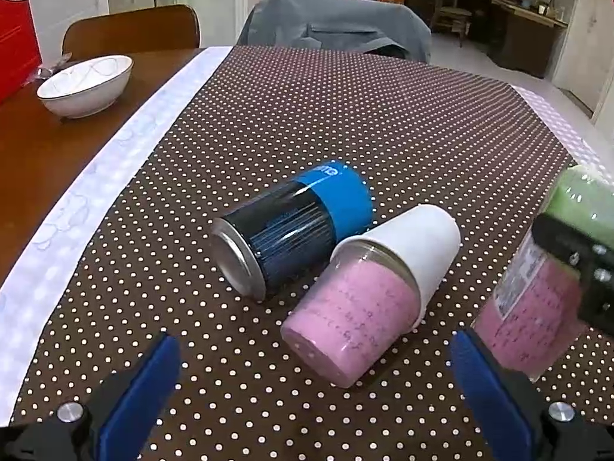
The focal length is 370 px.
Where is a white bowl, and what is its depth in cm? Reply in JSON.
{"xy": [86, 92], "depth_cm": 42.3}
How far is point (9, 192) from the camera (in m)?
0.335
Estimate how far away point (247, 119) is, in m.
0.457
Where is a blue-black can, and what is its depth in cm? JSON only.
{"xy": [292, 227], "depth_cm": 23.9}
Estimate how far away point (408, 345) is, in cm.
24.2
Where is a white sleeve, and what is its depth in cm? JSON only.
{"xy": [424, 252], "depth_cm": 22.5}
